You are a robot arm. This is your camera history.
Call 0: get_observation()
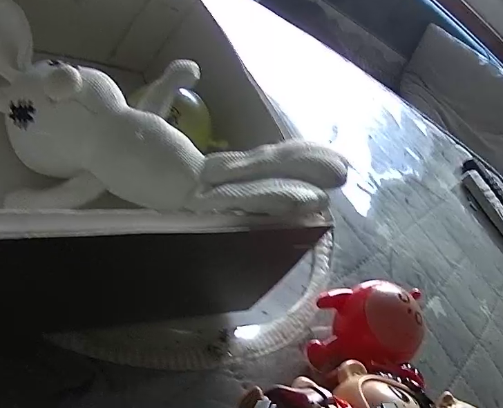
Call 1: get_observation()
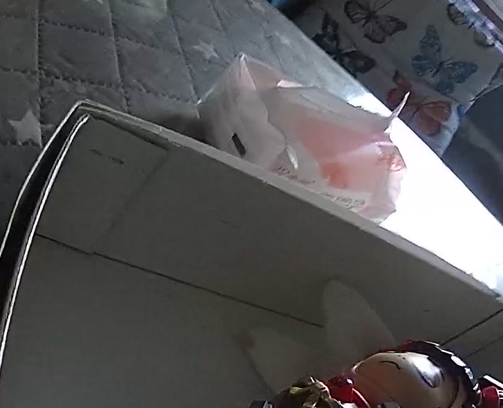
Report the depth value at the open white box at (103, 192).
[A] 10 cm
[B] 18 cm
B
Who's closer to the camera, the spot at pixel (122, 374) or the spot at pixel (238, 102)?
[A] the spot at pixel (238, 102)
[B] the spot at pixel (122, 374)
B
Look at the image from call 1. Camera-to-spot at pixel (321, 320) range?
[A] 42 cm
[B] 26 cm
B
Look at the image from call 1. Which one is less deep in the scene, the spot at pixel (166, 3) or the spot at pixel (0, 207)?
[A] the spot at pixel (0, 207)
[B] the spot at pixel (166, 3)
A
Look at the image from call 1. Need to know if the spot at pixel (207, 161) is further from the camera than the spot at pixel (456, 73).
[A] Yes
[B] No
B
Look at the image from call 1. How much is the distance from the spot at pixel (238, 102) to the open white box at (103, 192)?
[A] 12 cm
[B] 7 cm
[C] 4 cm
A
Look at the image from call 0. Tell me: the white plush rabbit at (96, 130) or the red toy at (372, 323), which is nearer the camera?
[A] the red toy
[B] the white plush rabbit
B
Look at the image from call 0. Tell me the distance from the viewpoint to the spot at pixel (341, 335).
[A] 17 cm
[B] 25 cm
B
